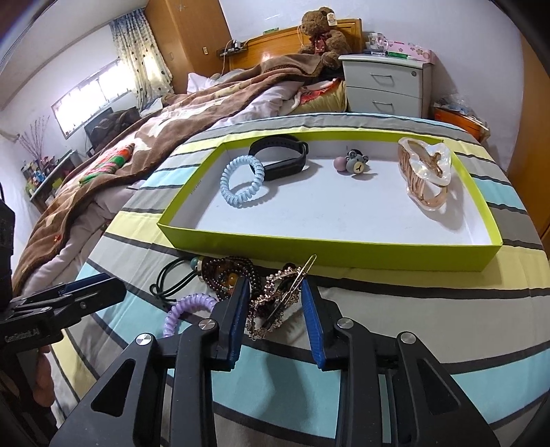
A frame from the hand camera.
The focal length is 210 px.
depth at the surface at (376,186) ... 18.4 cm.
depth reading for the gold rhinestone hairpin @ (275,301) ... 12.5 cm.
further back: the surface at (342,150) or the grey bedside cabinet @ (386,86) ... The grey bedside cabinet @ (386,86).
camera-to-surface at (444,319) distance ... 9.5 cm.
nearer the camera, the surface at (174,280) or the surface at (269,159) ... The surface at (174,280).
